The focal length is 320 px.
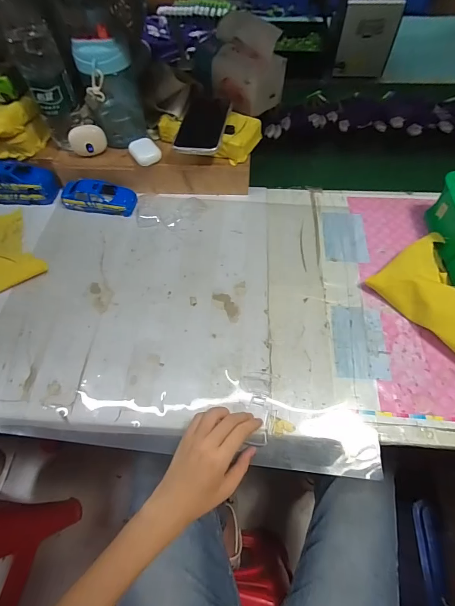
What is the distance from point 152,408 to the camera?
398 millimetres

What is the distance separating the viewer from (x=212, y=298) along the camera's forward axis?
48.3 cm

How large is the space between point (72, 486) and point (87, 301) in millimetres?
857

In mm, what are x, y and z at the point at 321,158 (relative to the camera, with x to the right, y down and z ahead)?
(205, -314, 705)

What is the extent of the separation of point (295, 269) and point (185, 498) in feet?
1.138

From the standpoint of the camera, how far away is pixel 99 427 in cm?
38.9

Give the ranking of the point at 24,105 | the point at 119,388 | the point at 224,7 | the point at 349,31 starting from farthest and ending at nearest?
the point at 224,7 → the point at 349,31 → the point at 24,105 → the point at 119,388

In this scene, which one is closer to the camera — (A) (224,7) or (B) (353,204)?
(B) (353,204)

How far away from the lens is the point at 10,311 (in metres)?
0.472

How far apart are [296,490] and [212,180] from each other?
0.936 m

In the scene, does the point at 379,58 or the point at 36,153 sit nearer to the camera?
the point at 36,153

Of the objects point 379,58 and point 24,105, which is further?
point 379,58

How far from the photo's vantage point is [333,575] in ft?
1.542

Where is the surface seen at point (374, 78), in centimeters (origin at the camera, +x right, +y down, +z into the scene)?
(35.7, -54.6, 79.2)

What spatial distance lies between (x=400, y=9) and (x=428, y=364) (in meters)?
0.767

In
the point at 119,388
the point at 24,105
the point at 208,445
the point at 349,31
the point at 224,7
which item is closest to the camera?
the point at 208,445

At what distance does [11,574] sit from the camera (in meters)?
0.727

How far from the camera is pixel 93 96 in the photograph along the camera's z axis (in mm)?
498

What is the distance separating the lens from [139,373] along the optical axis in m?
0.425

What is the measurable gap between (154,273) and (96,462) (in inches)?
34.61

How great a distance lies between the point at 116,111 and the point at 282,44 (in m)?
0.613

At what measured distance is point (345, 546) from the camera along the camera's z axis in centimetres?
48.7

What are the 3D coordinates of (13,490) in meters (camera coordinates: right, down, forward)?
(-0.696, 0.610, 1.017)
